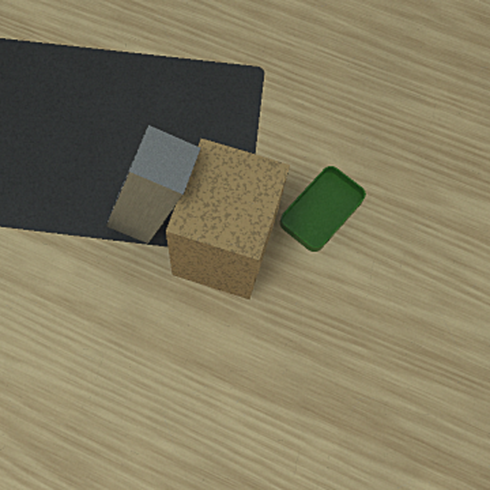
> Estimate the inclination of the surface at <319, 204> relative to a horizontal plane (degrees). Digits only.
0
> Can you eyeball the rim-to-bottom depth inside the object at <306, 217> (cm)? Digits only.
1.1
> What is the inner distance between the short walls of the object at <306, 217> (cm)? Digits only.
8.1
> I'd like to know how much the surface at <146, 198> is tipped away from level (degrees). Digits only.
90
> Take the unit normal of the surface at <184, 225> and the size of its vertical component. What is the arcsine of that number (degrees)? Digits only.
90
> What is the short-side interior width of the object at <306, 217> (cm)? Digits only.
4.8
